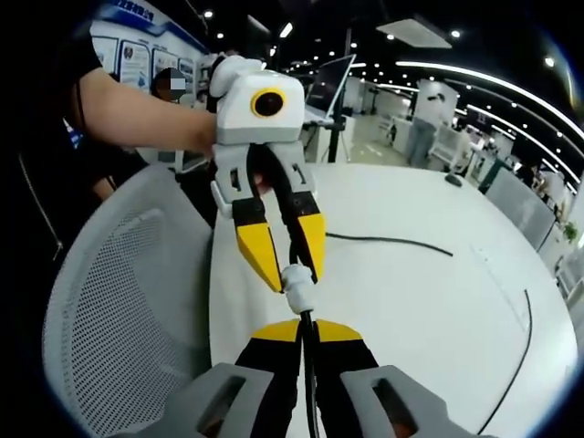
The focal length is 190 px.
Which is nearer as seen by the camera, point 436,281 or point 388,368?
point 388,368

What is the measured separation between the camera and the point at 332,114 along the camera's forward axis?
0.635 m

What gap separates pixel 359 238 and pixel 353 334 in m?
0.285

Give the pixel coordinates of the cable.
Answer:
(308,370)

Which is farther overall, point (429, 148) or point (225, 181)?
point (429, 148)

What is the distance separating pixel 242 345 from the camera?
0.190 meters

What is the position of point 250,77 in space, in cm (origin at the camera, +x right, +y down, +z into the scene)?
(-3.7, -11.4, 11.2)

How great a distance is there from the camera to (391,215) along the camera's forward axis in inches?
16.49

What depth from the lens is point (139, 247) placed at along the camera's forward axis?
0.563 ft

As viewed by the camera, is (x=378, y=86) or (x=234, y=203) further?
(x=378, y=86)

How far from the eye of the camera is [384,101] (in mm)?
4296

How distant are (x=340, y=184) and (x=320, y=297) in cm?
35.0

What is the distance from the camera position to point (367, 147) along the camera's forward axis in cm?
368.5

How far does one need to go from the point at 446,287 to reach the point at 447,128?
3078mm

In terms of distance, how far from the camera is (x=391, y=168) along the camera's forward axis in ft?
2.223

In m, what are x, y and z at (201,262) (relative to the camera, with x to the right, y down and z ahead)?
(-0.160, 0.059, 0.284)

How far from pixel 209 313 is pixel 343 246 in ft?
0.787

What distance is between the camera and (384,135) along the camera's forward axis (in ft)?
13.194
